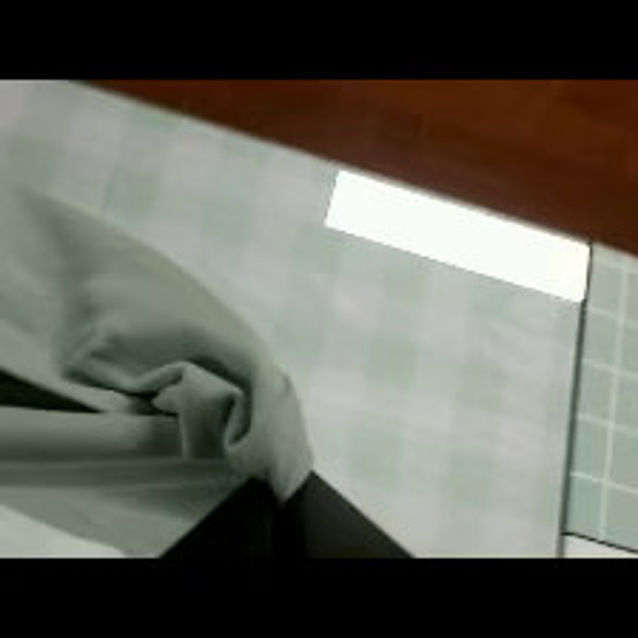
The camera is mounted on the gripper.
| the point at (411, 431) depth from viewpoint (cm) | 51.9 |
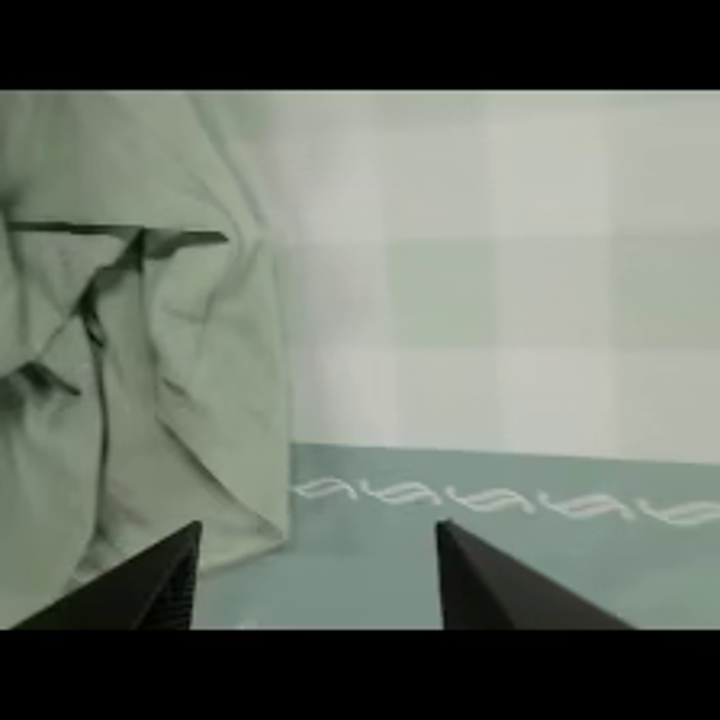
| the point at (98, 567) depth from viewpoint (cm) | 35.1 |
